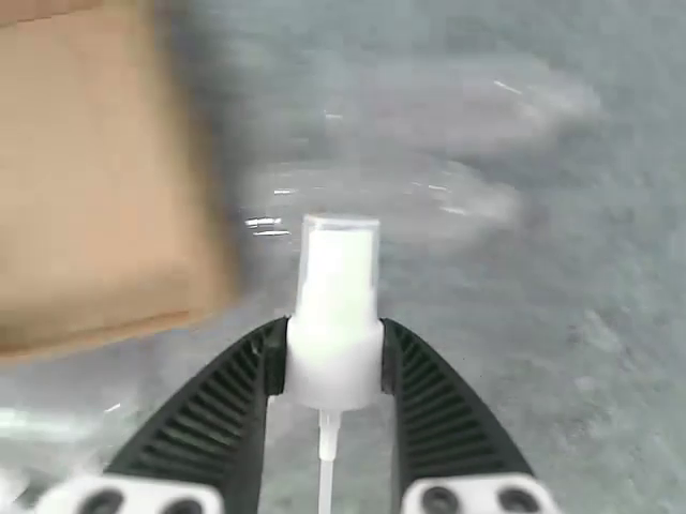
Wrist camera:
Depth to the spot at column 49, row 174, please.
I'd estimate 232 millimeters.
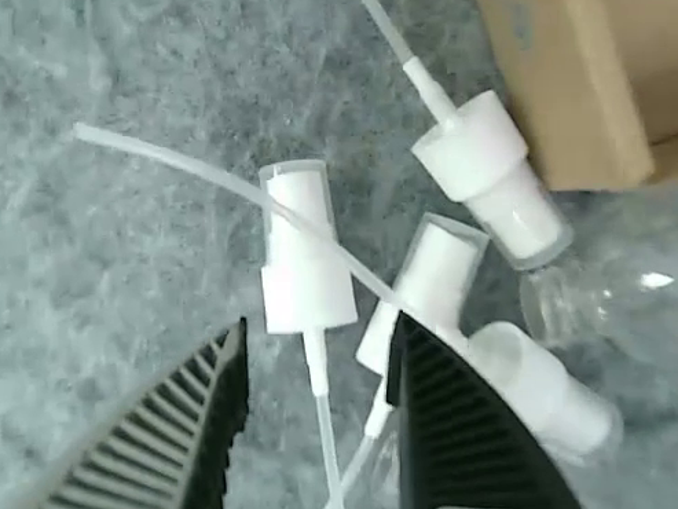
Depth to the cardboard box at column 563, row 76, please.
I'd estimate 117 millimeters.
